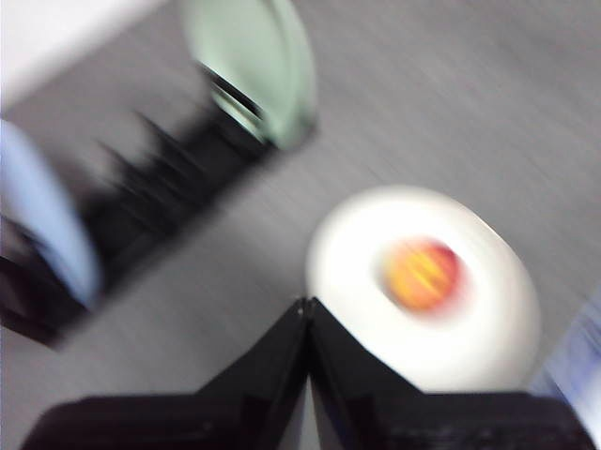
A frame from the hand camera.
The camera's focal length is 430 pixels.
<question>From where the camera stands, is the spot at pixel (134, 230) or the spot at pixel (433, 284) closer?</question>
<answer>The spot at pixel (433, 284) is nearer the lens.</answer>
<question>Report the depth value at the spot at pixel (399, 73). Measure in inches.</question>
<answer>Close to 23.3 in.</answer>
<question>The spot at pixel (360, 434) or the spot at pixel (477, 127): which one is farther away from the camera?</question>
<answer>Probably the spot at pixel (477, 127).</answer>
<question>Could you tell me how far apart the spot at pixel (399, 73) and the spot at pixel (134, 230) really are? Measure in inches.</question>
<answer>Close to 16.0 in.</answer>
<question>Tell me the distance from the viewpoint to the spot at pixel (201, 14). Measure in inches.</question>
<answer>I'd say 20.4 in.</answer>
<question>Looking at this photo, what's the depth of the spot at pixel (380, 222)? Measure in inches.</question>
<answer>18.6 in from the camera.</answer>
